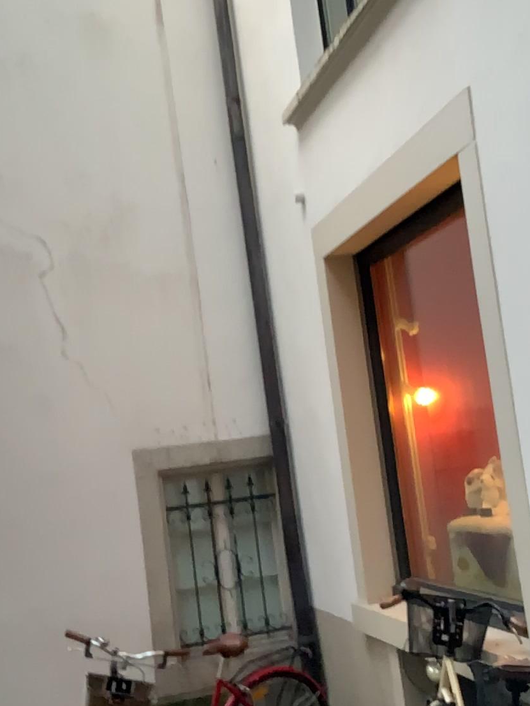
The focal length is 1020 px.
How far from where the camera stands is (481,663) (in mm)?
3349

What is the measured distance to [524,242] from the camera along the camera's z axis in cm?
348

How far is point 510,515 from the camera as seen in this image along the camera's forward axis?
3705mm

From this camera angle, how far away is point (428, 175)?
13.7 ft
